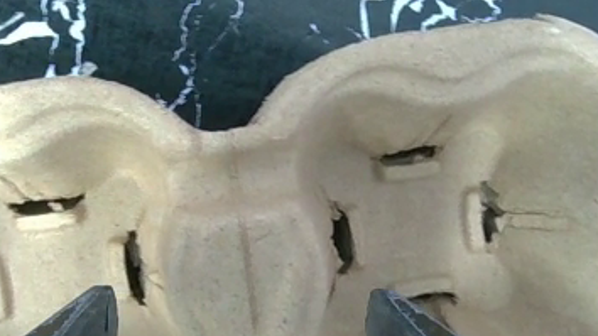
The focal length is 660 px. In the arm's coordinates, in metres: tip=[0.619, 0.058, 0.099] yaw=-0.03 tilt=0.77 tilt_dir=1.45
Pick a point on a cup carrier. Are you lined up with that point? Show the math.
Cup carrier: at (242, 226)
Spot straight below the gripper: (240, 302)
Gap right in the picture ≈ -0.001 m
Gap up in the picture ≈ 0.019 m
Picture right, in the arm's axes = (cos(yaw), sin(yaw)) = (cos(-0.03), sin(-0.03)) = (1.000, -0.030)
Picture up, in the arm's axes = (-sin(yaw), cos(yaw)) = (0.030, 1.000)
Move = gap right × picture right + gap up × picture up = -0.001 × (1.000, -0.030) + 0.019 × (0.030, 1.000) = (0.000, 0.019) m
Target = tip + move = (0.619, 0.058) + (0.000, 0.019) = (0.619, 0.077) m
Distance to move = √(0.000² + 0.019²) = 0.019 m
Lined up (within 0.02 m)? 0.019 < 0.02, so yes
